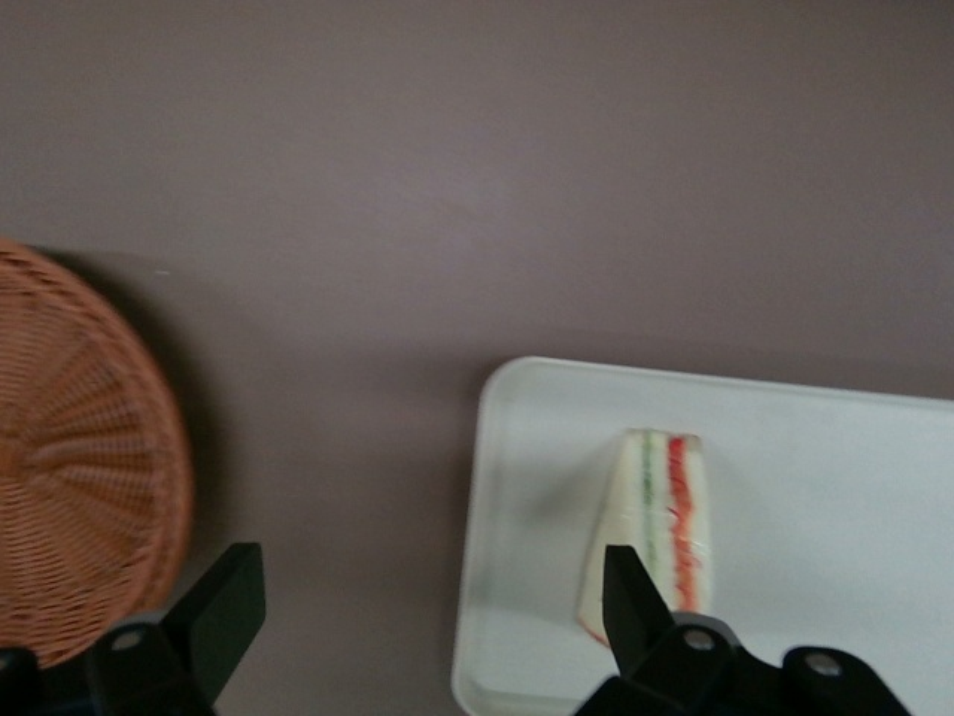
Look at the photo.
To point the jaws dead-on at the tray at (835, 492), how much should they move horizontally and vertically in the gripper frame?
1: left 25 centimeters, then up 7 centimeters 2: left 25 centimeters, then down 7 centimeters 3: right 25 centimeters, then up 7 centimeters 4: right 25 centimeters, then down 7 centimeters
4
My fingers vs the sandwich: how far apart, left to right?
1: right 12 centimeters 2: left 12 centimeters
1
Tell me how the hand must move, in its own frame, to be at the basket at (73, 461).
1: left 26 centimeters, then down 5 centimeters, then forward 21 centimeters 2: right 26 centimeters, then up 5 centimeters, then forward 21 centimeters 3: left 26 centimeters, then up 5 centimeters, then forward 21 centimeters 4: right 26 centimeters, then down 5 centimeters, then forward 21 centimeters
1
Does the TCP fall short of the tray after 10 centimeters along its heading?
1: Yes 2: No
1
